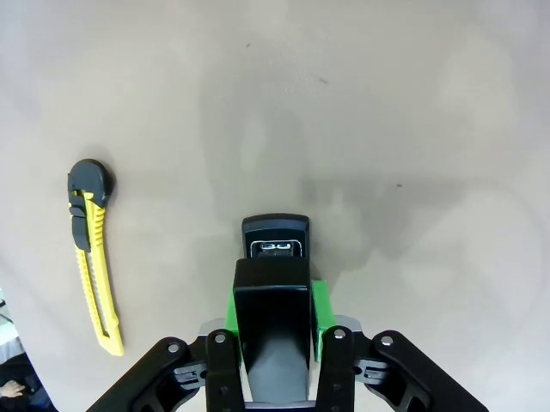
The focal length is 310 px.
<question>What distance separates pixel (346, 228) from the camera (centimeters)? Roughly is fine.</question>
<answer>approx. 15 centimeters</answer>
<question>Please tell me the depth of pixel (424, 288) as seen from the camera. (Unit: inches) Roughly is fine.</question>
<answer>approx. 6 inches</answer>
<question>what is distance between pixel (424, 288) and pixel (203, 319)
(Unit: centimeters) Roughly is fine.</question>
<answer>approx. 13 centimeters</answer>
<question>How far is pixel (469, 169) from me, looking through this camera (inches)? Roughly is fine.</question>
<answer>approx. 5 inches</answer>
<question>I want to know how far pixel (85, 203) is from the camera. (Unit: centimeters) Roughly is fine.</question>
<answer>approx. 17 centimeters</answer>
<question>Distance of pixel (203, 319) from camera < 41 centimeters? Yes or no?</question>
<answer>yes</answer>
